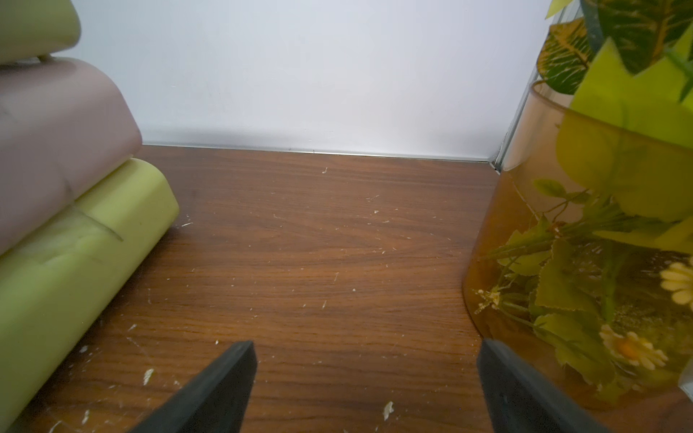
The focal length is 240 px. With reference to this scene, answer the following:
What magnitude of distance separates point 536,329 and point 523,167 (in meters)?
0.099

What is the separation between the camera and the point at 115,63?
392 mm

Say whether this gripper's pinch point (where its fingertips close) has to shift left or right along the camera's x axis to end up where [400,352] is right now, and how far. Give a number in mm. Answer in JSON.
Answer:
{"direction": "right", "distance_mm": 38}

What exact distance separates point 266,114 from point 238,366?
42.5 centimetres

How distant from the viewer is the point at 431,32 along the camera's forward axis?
0.362 meters

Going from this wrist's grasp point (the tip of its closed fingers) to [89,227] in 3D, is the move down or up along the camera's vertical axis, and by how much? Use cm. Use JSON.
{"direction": "up", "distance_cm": 4.3}

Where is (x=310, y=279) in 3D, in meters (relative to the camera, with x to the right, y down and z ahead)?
(-0.041, 0.059, 0.244)

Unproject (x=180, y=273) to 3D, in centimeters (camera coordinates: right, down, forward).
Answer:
(-17.0, 5.2, 24.0)

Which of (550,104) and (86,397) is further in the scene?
(86,397)

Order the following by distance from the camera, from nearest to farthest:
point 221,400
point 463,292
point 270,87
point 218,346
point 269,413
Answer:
point 221,400
point 269,413
point 218,346
point 463,292
point 270,87

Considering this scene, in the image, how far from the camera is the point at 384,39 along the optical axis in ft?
1.206

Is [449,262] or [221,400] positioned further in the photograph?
[449,262]

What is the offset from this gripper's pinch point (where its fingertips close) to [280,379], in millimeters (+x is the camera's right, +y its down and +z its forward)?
(-52, 59, 81)

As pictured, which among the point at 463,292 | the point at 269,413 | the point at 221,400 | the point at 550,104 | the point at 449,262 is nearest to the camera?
the point at 221,400

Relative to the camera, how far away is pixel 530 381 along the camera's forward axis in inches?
2.55

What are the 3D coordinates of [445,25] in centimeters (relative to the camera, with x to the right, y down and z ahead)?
(13.8, -26.4, 35.7)

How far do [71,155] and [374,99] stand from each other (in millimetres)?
372

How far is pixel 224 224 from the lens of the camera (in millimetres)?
298

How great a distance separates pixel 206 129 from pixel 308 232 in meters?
0.314

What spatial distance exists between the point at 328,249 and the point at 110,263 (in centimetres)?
18.7

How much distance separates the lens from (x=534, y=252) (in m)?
0.152

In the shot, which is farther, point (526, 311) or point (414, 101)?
point (414, 101)

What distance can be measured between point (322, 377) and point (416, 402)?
0.223 ft

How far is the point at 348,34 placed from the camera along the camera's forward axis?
0.365 m

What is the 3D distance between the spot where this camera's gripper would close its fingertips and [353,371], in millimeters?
104

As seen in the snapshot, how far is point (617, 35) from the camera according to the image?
100 mm

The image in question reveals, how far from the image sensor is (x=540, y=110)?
0.456 ft
